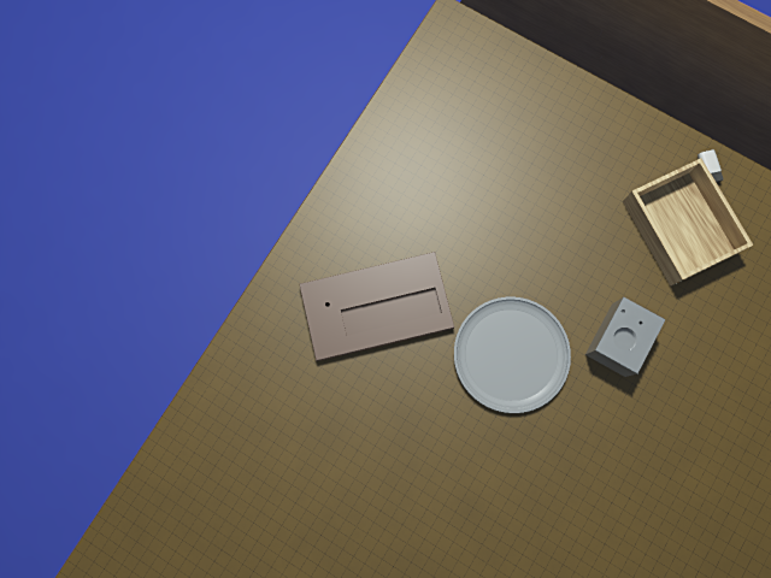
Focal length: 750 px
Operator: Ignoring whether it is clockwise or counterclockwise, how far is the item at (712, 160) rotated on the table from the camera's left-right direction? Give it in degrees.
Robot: 77
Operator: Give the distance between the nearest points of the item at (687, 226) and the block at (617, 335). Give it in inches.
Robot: 2.4
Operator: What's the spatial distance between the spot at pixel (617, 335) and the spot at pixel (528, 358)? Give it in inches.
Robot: 4.6
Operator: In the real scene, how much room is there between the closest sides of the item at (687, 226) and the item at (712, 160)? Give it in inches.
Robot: 0.4
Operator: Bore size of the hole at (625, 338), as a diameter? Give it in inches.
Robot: 1.2
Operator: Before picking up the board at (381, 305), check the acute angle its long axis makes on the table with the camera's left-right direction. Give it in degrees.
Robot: 13
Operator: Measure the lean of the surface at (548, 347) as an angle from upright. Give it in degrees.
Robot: 90
